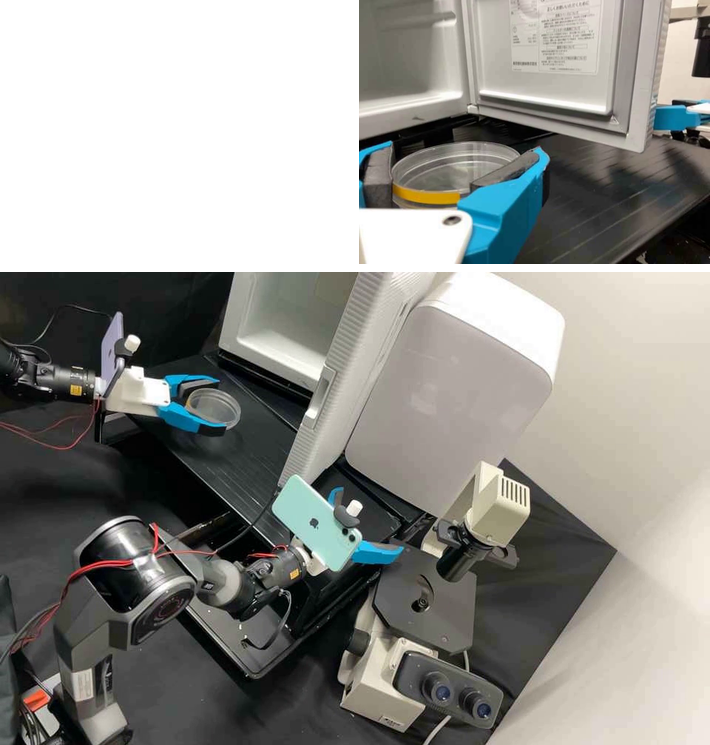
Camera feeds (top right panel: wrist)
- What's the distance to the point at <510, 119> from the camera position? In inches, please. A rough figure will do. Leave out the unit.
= 17
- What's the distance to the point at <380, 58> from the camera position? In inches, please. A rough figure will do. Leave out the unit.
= 24
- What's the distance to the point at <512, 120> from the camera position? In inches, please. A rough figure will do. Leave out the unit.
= 17
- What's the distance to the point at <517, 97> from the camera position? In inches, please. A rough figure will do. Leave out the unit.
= 16
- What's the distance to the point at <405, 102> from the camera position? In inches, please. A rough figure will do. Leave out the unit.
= 17
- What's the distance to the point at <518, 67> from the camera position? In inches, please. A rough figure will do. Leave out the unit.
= 15
